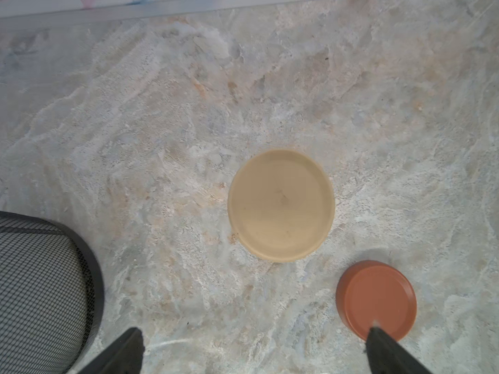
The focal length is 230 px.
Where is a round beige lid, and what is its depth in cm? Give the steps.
Location: (280, 203)
Edge pixels: (227, 205), (334, 205)
Apparent span = 334 - 227 = 107 px
True span ~ 8.0 cm
Depth = focal length * true span / apparent span = 230 * 8.0 / 107 = 17.2 cm
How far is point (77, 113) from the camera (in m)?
0.299
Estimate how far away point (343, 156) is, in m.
0.292
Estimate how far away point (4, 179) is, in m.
0.292
